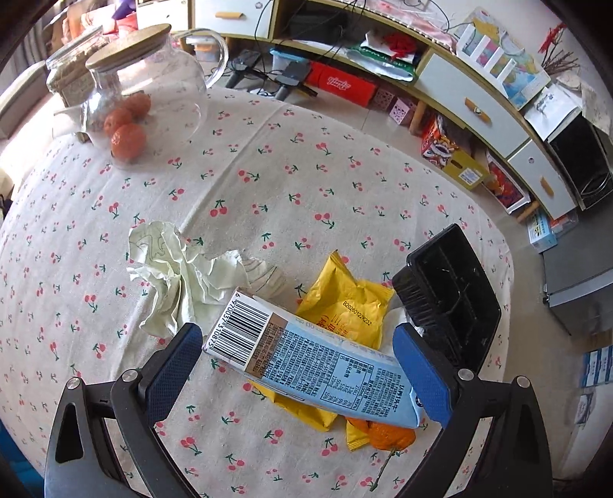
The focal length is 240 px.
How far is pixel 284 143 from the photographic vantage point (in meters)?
0.212

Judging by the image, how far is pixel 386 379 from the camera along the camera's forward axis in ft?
0.307

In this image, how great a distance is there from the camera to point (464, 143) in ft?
2.306

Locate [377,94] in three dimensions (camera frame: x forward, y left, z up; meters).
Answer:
(0.720, -0.306, 0.644)

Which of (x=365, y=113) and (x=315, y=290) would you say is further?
(x=365, y=113)

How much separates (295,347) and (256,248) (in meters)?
0.099

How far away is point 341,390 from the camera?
8.9 cm

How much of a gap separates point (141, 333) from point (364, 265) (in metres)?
0.183

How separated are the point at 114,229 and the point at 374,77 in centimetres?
93.3

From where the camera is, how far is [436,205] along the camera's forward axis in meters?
0.230

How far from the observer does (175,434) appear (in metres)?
0.118

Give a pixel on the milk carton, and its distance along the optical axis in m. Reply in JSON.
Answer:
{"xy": [314, 360], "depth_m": 0.092}

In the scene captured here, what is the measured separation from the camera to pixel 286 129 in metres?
0.218

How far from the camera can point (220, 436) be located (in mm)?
126

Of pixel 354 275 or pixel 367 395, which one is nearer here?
pixel 367 395

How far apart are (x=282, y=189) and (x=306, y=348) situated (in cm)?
14.2

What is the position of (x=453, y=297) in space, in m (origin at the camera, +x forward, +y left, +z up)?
(0.159, -0.124, -0.031)

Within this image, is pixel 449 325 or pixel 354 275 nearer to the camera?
pixel 449 325
